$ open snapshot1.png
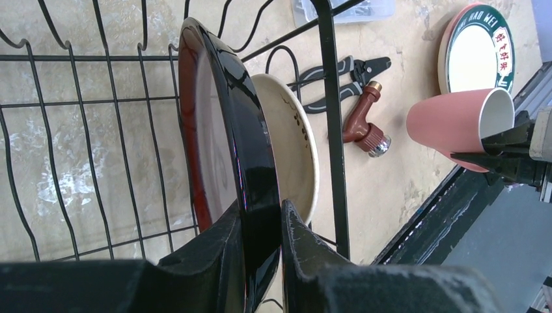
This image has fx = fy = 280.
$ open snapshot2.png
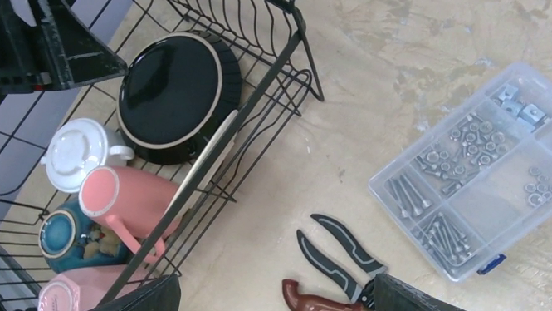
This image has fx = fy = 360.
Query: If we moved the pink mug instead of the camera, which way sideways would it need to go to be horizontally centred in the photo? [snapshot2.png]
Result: Right
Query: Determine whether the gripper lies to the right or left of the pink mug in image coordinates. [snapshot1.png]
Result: Left
